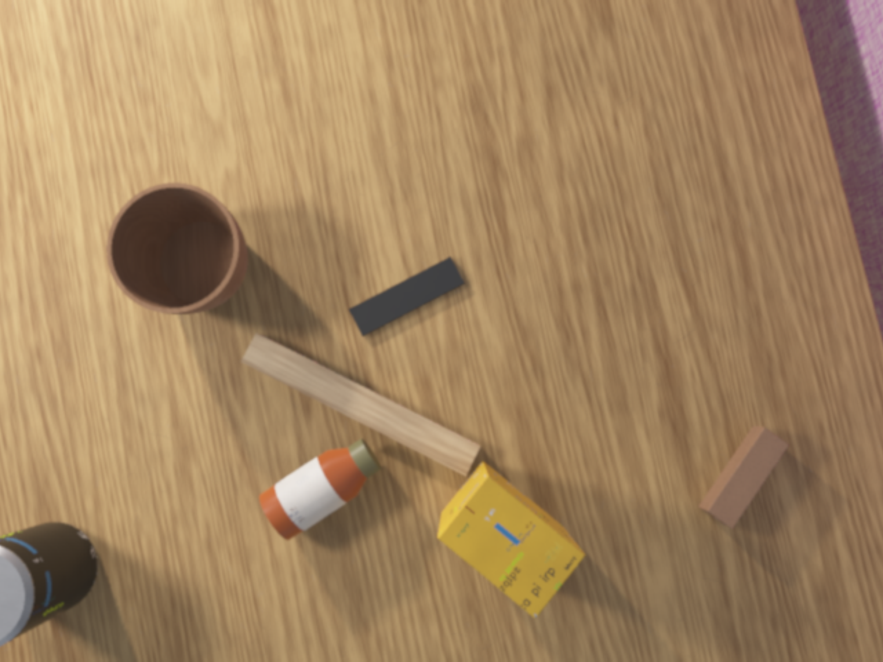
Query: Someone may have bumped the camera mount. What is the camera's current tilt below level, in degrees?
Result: 85
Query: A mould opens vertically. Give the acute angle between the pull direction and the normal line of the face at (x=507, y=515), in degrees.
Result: 0
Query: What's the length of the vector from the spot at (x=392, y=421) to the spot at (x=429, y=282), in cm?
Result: 12
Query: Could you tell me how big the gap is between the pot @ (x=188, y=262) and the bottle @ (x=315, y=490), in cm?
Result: 15
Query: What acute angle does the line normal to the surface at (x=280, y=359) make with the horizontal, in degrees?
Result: 90
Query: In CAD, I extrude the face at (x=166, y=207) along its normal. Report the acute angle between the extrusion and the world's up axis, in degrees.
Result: 81
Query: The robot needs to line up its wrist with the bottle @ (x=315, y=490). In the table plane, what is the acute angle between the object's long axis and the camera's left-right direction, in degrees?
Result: 33
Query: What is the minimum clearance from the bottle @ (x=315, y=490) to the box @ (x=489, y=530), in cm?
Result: 6
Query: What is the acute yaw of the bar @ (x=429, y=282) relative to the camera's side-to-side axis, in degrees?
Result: 27
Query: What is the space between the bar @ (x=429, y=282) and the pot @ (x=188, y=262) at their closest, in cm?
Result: 9
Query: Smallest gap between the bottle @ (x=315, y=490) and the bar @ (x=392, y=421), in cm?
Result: 1
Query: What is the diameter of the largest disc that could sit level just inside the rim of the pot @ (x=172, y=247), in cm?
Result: 9
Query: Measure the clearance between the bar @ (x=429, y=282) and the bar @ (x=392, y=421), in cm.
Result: 4
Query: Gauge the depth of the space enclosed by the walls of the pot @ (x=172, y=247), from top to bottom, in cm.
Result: 7
